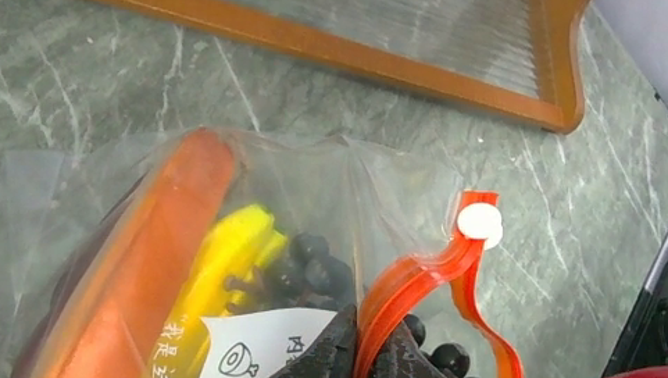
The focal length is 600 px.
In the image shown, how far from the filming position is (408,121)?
1.476 feet

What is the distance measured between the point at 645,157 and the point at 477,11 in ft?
0.78

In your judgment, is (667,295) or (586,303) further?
(667,295)

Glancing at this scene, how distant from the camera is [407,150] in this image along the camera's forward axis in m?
0.44

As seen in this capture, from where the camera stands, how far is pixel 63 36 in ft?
1.15

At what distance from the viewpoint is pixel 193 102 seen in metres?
0.37

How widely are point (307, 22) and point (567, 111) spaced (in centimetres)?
23.1

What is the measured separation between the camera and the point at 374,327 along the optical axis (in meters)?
0.12

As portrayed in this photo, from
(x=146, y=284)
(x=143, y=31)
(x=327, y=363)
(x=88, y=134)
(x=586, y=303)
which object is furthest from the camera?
(x=586, y=303)

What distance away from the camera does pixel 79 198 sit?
32.7 cm

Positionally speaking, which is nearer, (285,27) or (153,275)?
(153,275)

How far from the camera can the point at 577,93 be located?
0.50 m

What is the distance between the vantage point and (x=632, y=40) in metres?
0.67

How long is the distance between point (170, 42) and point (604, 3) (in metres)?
0.51

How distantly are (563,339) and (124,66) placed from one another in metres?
0.37

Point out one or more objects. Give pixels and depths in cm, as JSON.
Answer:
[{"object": "orange-rimmed slab", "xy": [140, 263], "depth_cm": 23.0}]

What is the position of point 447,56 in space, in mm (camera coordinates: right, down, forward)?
(93, -107, 491)

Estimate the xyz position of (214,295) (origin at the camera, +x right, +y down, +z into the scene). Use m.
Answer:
(-0.047, 0.043, 0.244)
